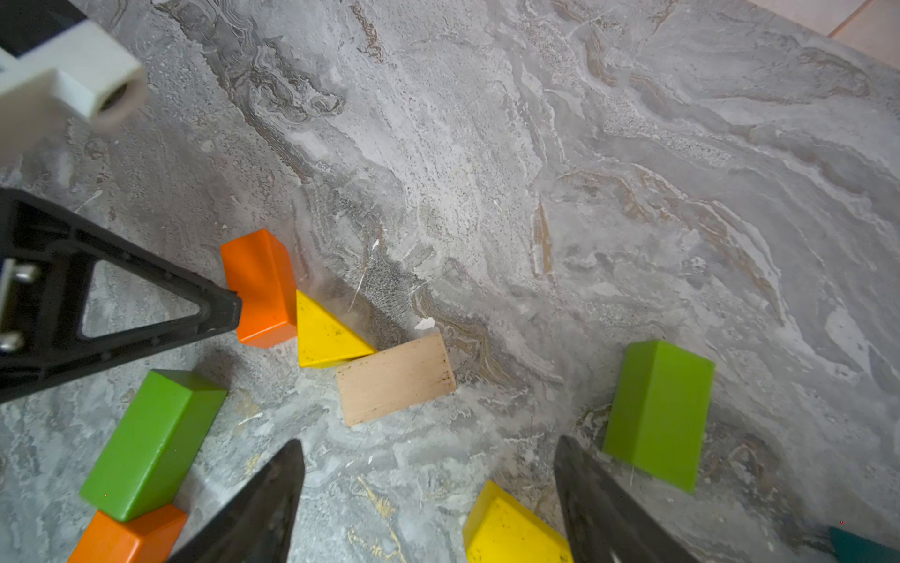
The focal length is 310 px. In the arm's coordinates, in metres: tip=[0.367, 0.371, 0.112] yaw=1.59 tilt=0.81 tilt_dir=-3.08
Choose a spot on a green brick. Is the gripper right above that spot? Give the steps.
Green brick: pixel (657, 414)
Where the gripper would land: (440, 430)
Gap right in the picture ≈ 0.108 m
Gap up in the picture ≈ 0.010 m
Picture right, in the arm's axes = (cos(yaw), sin(yaw)) = (cos(1.59), sin(1.59)) = (-0.019, 1.000)
Picture up, in the arm's axes = (-sin(yaw), cos(yaw)) = (-1.000, -0.019)
Move = gap right × picture right + gap up × picture up = 0.108 × (-0.019, 1.000) + 0.010 × (-1.000, -0.019) = (-0.012, 0.108) m
Target = tip + move = (0.367, 0.371) + (-0.012, 0.108) = (0.355, 0.479) m
Distance to move = √((-0.012)² + 0.108²) = 0.109 m
Lined up (within 0.02 m)? 0.109 ≥ 0.02, so no
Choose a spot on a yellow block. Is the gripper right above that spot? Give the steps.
Yellow block: pixel (512, 530)
Where the gripper would land: (440, 430)
Gap right in the picture ≈ 0.034 m
Gap up in the picture ≈ -0.037 m
Picture right, in the arm's axes = (cos(yaw), sin(yaw)) = (cos(1.59), sin(1.59)) = (-0.019, 1.000)
Picture up, in the arm's axes = (-sin(yaw), cos(yaw)) = (-1.000, -0.019)
Move = gap right × picture right + gap up × picture up = 0.034 × (-0.019, 1.000) + (-0.037) × (-1.000, -0.019) = (0.036, 0.035) m
Target = tip + move = (0.367, 0.371) + (0.036, 0.035) = (0.403, 0.406) m
Distance to move = √(0.036² + 0.035²) = 0.050 m
Lined up (within 0.02 m)? 0.050 ≥ 0.02, so no
